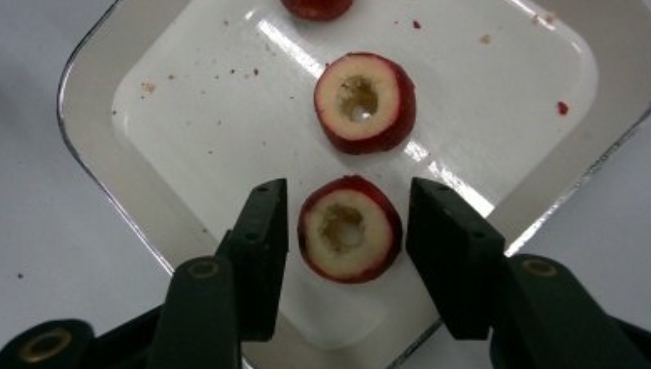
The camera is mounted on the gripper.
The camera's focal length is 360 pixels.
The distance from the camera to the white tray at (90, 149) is 12.8 cm.
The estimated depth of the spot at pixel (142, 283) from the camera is 13.4 cm.
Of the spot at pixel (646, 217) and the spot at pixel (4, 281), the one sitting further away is the spot at pixel (4, 281).
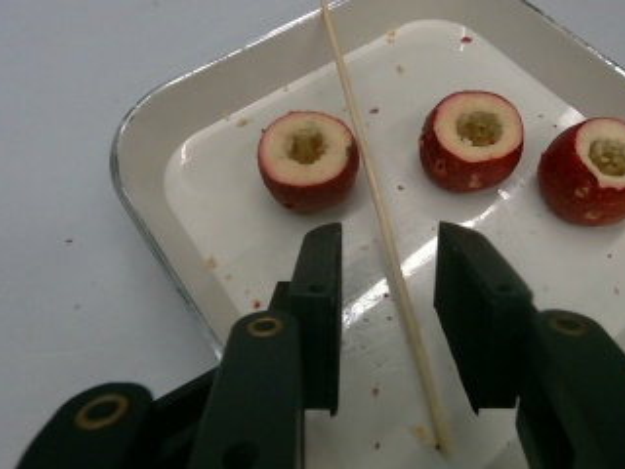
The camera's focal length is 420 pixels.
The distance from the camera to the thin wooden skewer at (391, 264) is 12.1 cm.
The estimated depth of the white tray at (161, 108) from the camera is 13.4 cm.
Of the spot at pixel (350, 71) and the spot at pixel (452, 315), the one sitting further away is the spot at pixel (350, 71).
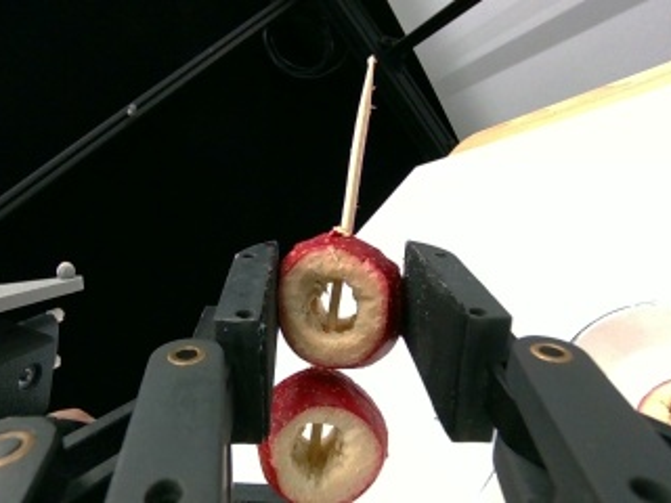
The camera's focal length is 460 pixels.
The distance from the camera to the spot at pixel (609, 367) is 19.3 cm.
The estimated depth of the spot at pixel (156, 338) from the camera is 121.5 cm.
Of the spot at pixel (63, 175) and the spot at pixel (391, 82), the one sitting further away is the spot at pixel (391, 82).
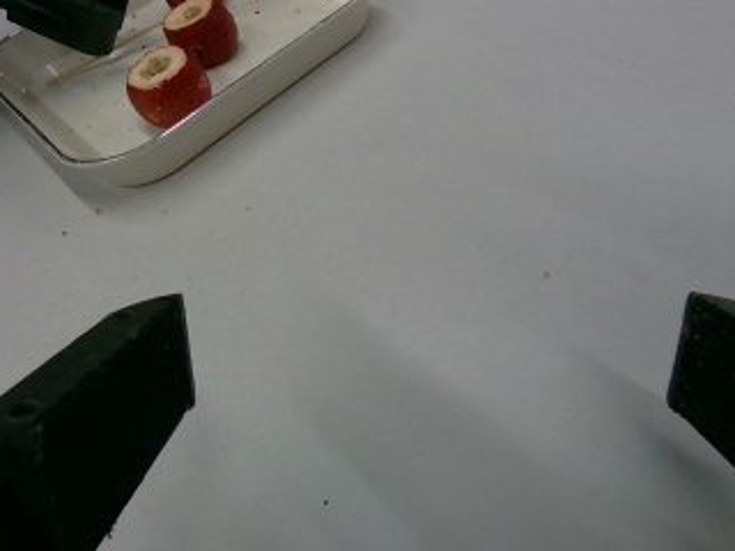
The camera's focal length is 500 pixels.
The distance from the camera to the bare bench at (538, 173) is 14.9 cm.
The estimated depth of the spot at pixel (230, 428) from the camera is 12.3 cm.
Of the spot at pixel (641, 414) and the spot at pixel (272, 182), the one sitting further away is the spot at pixel (272, 182).
